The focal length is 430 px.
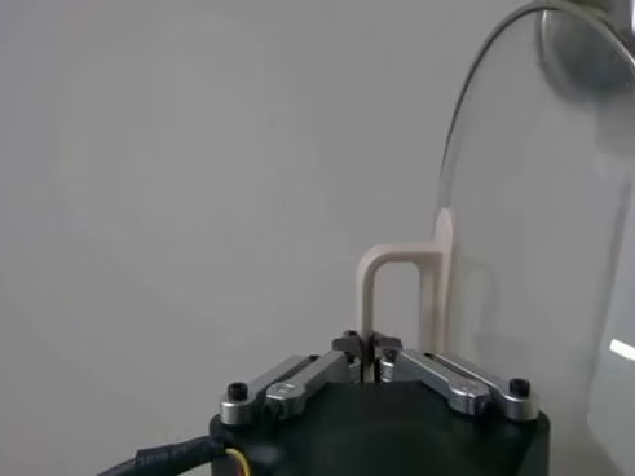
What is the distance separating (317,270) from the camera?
0.606 m

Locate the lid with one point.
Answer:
(599, 232)

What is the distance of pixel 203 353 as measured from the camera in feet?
2.161

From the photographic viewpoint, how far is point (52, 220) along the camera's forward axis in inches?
25.12

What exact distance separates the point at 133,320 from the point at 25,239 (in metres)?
0.195

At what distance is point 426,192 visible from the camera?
56.0 centimetres

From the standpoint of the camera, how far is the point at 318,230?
1.943 ft

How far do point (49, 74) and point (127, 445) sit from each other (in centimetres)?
57.9

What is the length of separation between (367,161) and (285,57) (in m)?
0.168

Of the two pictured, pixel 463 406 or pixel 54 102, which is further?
pixel 54 102

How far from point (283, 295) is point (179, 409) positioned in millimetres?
265

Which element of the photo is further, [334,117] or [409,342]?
[409,342]

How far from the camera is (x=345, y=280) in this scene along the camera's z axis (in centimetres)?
60.2

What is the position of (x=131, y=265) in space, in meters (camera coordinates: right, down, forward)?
(-0.273, 0.041, 0.640)

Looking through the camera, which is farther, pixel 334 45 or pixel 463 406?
pixel 334 45

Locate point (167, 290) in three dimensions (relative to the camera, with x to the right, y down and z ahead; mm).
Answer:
(-221, 78, 642)

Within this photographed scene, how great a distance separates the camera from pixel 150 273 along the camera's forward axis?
0.639 metres

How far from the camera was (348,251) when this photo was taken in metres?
0.594
